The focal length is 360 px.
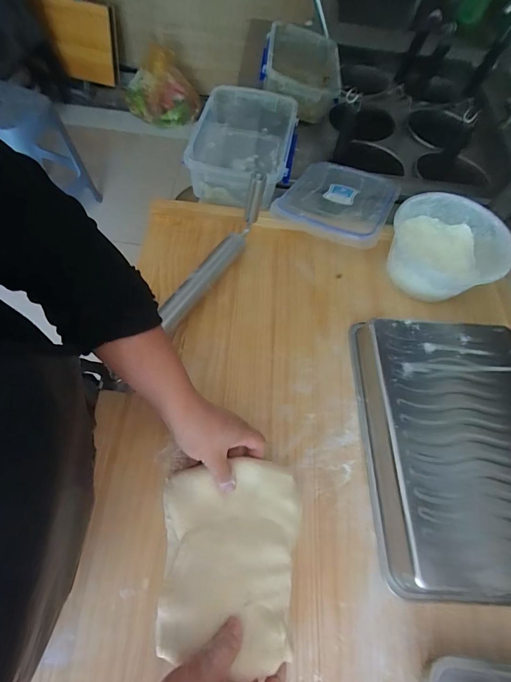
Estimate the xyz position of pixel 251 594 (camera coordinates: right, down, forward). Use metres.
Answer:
(-0.005, 0.234, 0.353)

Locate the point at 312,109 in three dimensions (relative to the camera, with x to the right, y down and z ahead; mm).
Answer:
(130, -540, 829)

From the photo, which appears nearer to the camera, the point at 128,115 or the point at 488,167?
the point at 488,167

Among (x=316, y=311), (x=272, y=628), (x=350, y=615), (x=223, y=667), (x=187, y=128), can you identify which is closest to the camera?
(x=223, y=667)

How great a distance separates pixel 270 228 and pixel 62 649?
586 millimetres

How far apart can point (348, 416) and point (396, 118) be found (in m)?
0.948

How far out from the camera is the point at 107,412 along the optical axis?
44.4cm

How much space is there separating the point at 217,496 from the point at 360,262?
0.409 m

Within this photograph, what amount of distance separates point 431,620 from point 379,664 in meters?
0.068

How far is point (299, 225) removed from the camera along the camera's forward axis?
0.599m

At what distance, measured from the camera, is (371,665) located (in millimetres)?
373

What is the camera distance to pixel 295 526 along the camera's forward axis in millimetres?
387

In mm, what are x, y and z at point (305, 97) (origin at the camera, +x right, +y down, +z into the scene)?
(105, -525, 763)

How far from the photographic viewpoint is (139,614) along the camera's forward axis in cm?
36.6

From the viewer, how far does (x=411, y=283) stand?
0.552 metres

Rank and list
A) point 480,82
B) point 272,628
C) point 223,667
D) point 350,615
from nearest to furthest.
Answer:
point 223,667, point 272,628, point 350,615, point 480,82

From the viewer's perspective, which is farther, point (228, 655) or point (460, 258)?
point (460, 258)

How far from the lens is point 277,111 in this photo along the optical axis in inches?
29.11

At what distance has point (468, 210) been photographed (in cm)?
58.2

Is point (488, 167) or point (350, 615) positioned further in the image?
point (488, 167)

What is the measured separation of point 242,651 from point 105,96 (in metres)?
2.566

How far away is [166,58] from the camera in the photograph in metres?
1.795

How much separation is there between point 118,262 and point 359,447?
356mm
